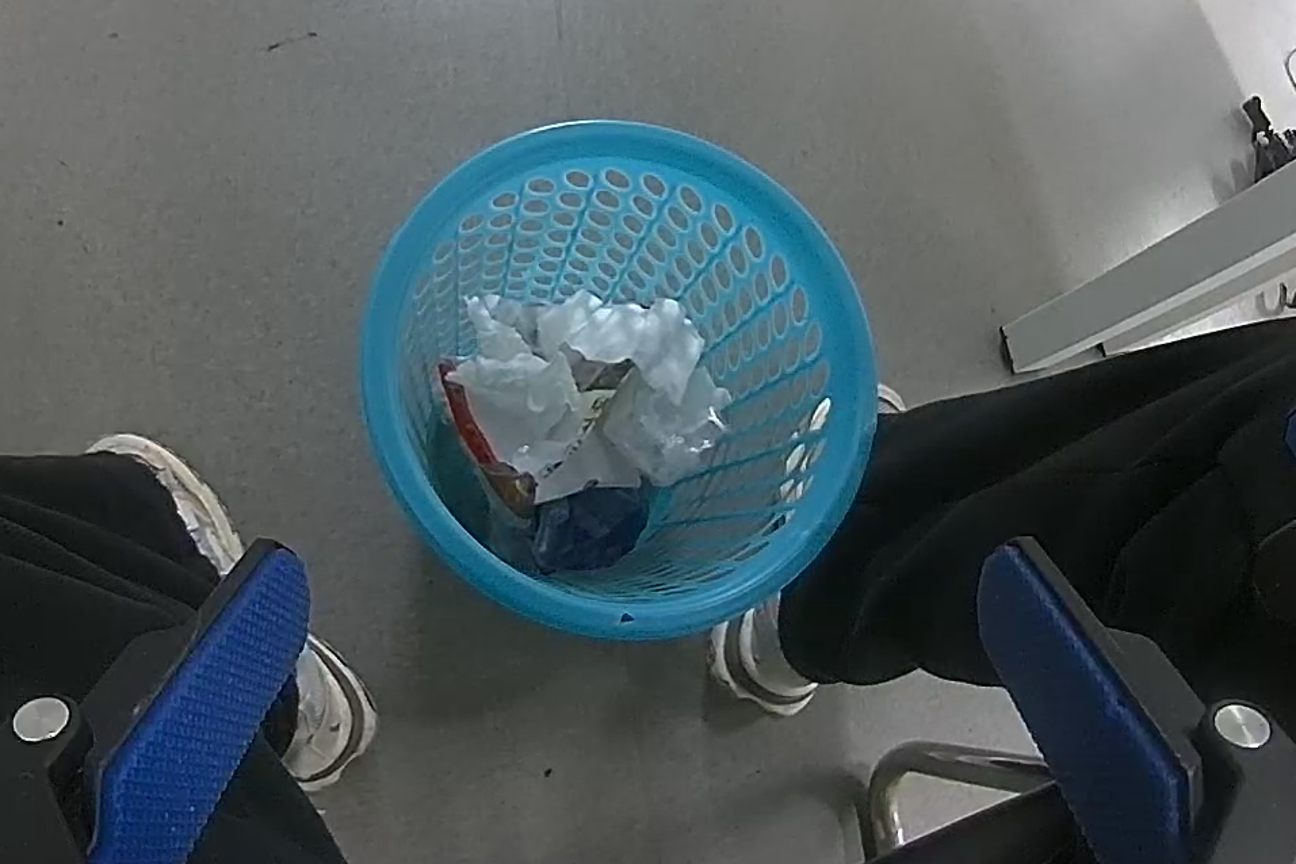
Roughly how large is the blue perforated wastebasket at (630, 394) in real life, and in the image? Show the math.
Real size ~ 26.8 cm
Opposite edges: (465, 162), (771, 591)
Size in the image = sqrt((771 - 465)**2 + (591 - 162)**2) = 527 px
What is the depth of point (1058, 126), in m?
0.953
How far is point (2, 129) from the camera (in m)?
0.576
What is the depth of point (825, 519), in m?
0.411
